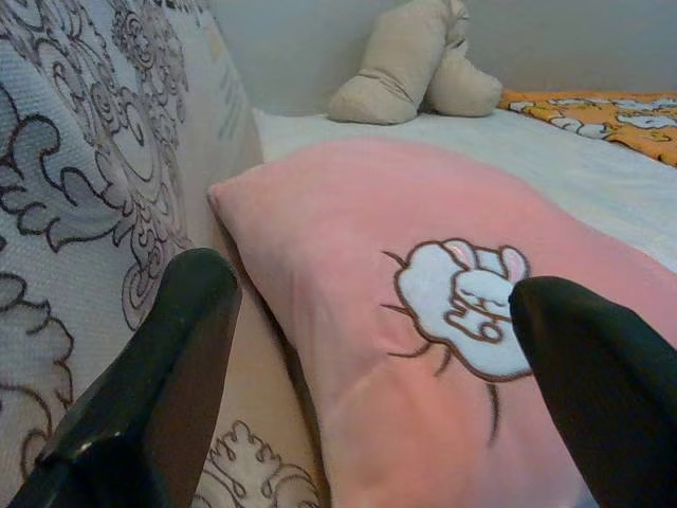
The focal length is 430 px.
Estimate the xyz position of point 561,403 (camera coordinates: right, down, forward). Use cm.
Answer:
(4.3, 2.9, 8.6)

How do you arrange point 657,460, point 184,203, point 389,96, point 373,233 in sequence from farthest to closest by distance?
1. point 389,96
2. point 184,203
3. point 373,233
4. point 657,460

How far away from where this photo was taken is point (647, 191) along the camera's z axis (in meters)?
0.719

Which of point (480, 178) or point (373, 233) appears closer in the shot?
point (373, 233)

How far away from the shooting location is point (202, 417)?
7.8cm

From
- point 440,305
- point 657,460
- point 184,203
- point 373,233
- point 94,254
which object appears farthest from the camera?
point 184,203

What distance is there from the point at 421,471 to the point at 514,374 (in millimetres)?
57

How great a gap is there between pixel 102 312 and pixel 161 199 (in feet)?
0.364

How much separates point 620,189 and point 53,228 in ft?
2.663

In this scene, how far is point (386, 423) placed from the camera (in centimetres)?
18.1

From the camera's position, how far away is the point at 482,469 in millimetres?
174

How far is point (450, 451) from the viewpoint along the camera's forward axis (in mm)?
176

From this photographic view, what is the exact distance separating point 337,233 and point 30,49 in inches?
6.48

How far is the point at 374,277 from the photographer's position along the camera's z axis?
0.749 feet

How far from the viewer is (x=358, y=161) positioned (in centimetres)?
35.0

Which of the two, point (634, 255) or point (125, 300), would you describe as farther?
point (634, 255)

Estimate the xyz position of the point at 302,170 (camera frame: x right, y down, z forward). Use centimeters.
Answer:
(-3.4, -7.2, 36.3)

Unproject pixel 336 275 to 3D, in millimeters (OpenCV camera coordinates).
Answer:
(-3, 10, 234)

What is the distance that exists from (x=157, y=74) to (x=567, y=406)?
0.314 meters

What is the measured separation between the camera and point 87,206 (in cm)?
15.2

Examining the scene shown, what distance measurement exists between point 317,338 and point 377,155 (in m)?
0.197

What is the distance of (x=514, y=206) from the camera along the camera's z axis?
0.287 meters

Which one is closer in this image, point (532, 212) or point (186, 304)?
point (186, 304)
